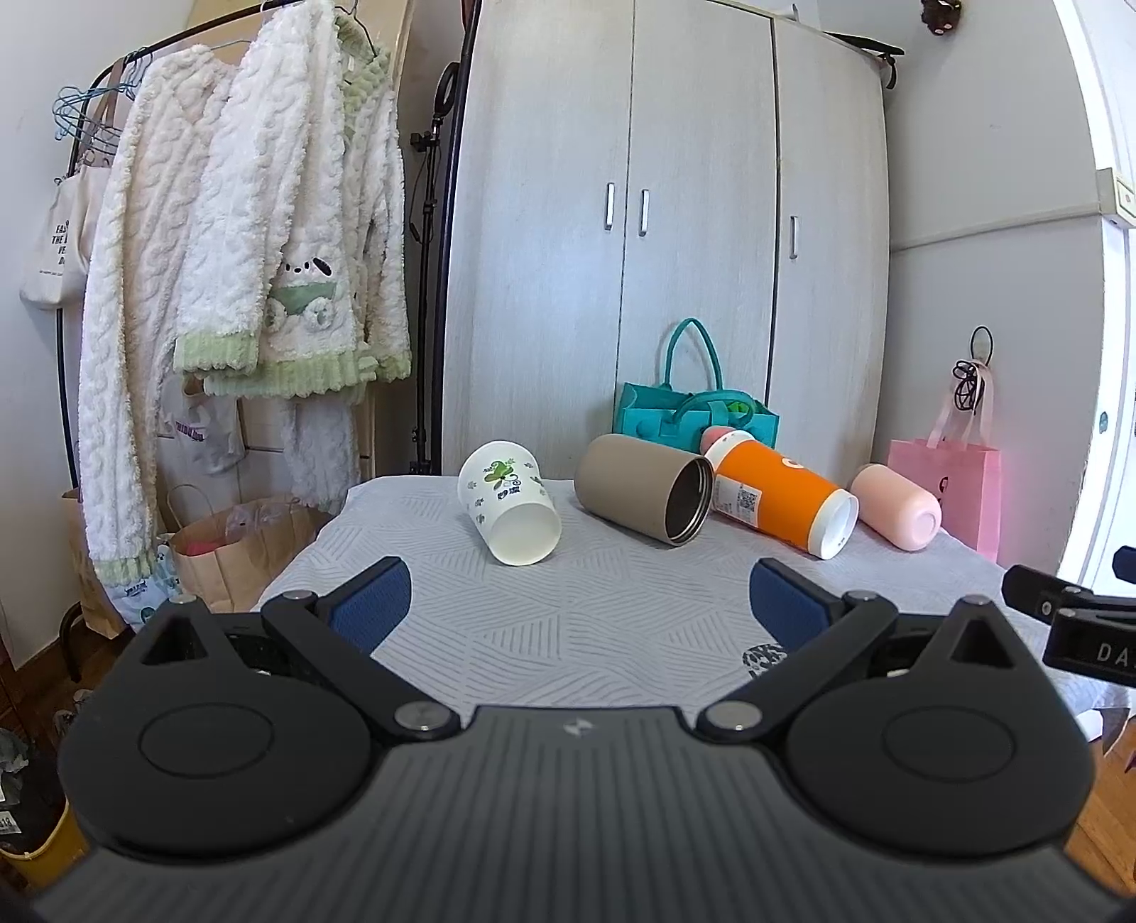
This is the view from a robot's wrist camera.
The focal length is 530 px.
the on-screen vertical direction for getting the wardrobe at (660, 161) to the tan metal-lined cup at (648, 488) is down
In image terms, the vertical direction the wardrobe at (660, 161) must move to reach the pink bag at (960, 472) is down.
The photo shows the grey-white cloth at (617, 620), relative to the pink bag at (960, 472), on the left.
